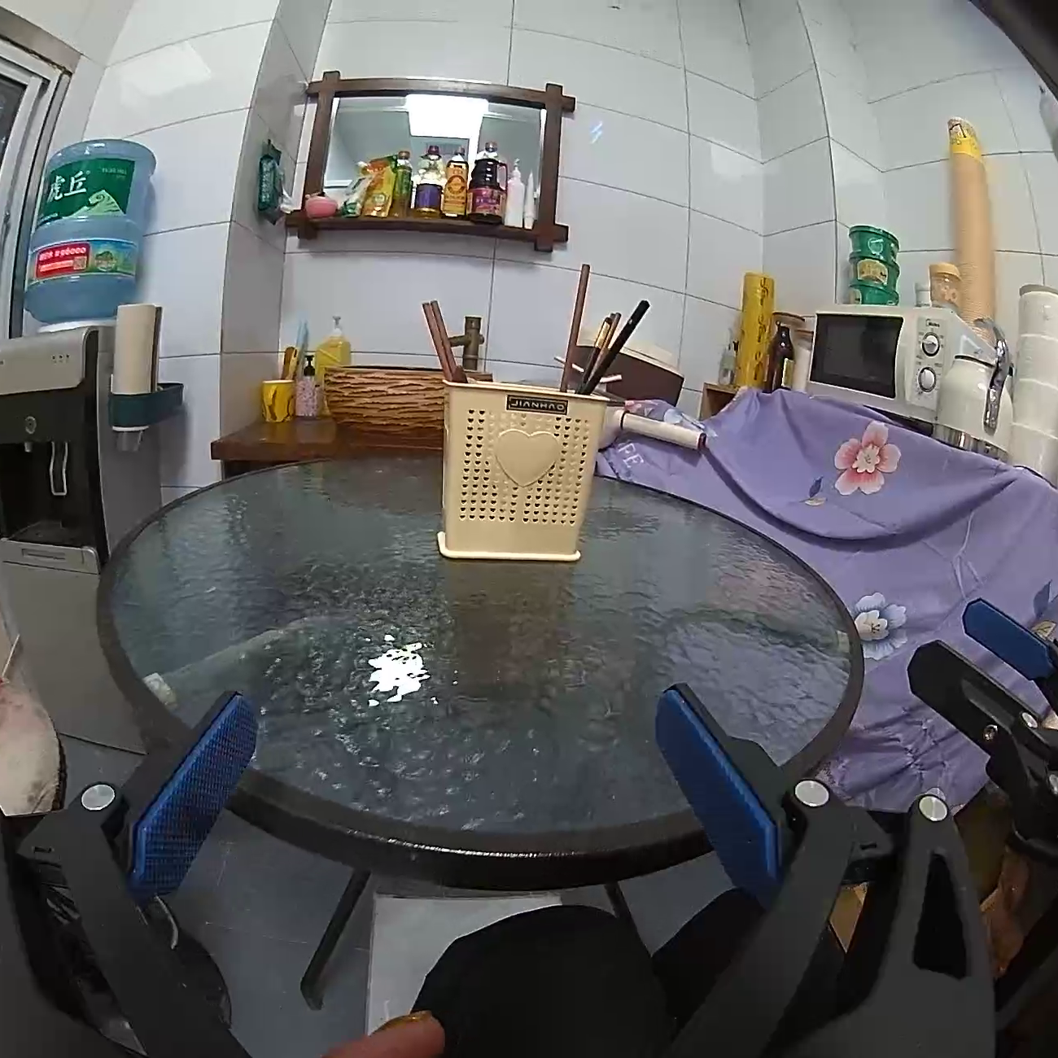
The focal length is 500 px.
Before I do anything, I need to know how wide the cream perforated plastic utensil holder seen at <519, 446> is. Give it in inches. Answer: 5.3 inches
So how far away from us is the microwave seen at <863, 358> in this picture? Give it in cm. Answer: 79.8 centimeters
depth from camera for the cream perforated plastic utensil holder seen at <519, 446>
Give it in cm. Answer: 42.0 centimeters
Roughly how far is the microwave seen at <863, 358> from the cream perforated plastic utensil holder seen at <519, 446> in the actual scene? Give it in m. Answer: 1.014 meters
